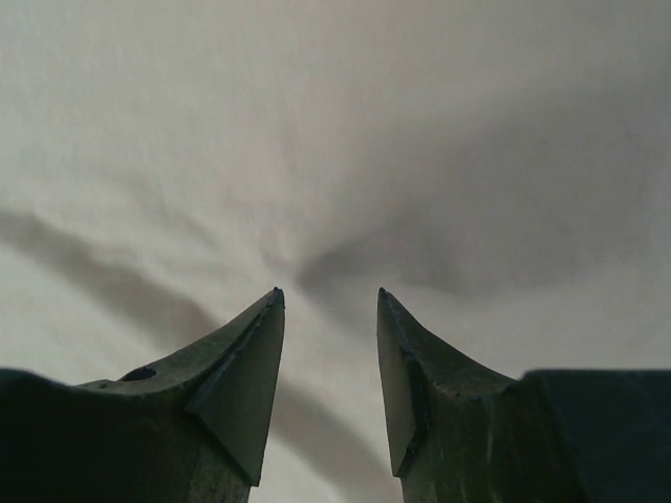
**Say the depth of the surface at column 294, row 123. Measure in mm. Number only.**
145

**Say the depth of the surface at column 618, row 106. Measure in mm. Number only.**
132

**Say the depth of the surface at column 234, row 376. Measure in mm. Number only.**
84

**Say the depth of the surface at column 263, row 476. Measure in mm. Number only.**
210

